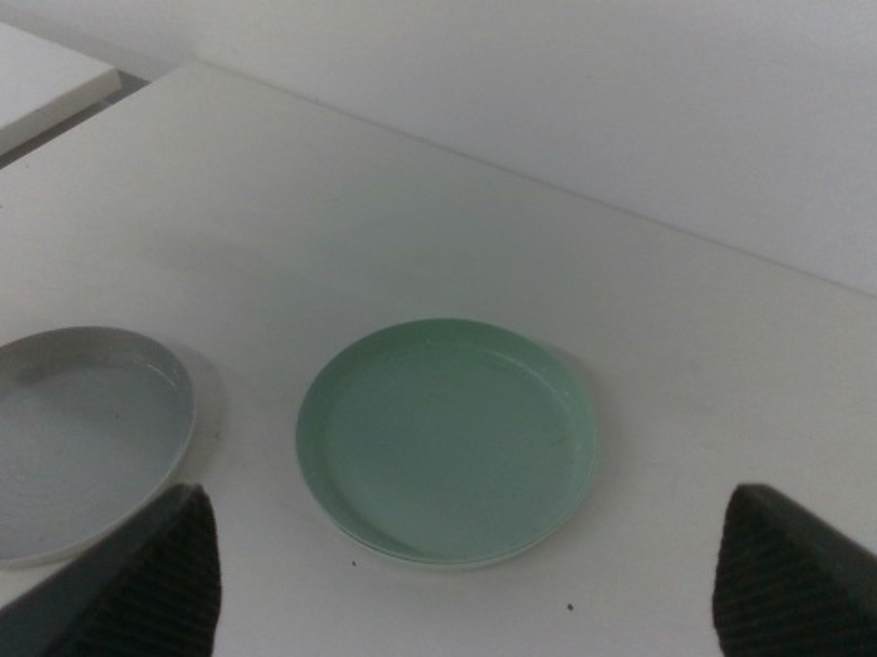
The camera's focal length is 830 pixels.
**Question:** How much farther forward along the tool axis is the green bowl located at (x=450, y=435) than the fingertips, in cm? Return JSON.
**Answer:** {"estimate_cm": 37.8}

